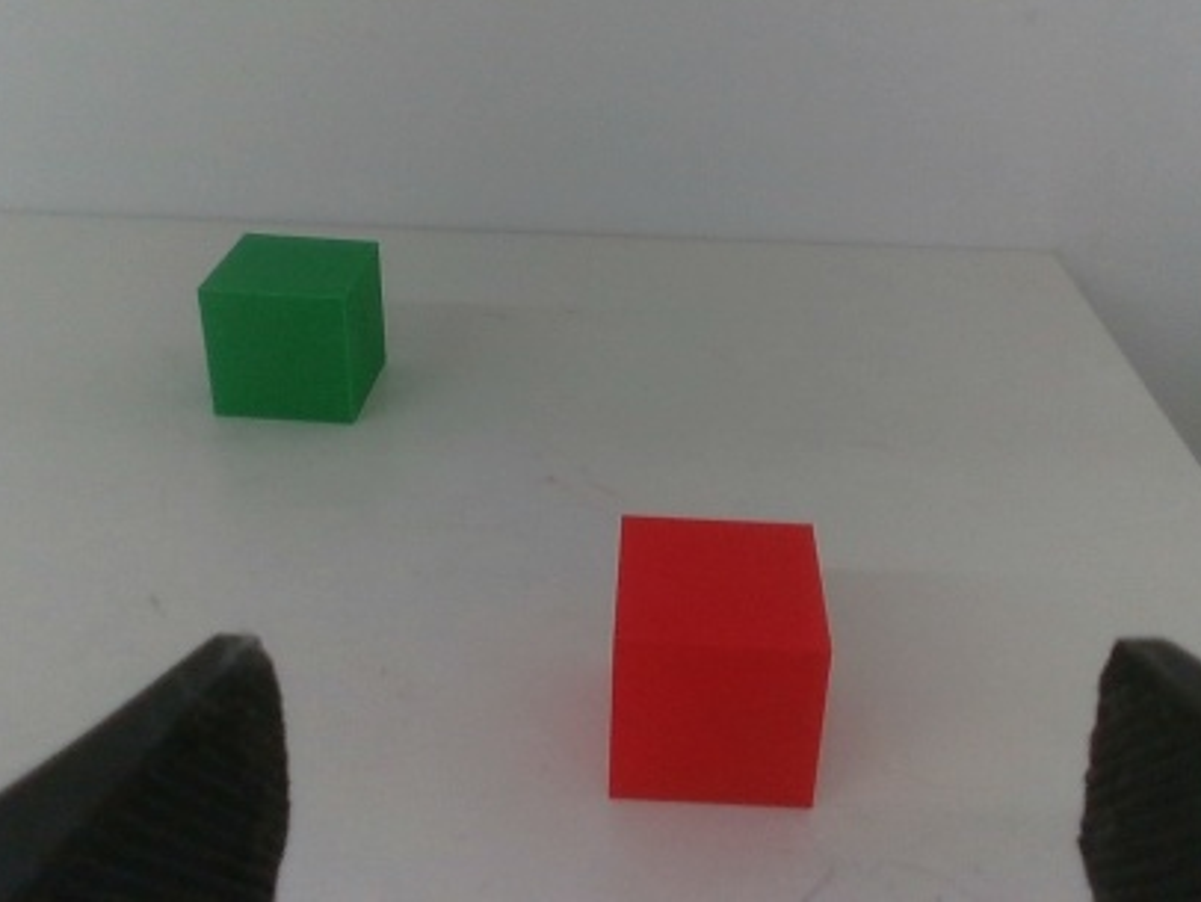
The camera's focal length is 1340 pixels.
Query: Should a rope on the green cube seen at (294, 329) be pulled leftwards to centre it in the frame?
Result: No
Query: A horizontal line sweeps up the photo from the bottom edge. Which of the green cube seen at (294, 329) or the red cube seen at (717, 658) does it touch first?
Result: The red cube
Query: Tracing a straight line with your finger from the red cube seen at (717, 658) toward the green cube seen at (294, 329), do you move left or right?
Result: Left
Query: Suppose a laser rangefinder on the camera measures both. Which reflection returns sooner, the red cube seen at (717, 658) or the green cube seen at (294, 329)?
Result: The red cube
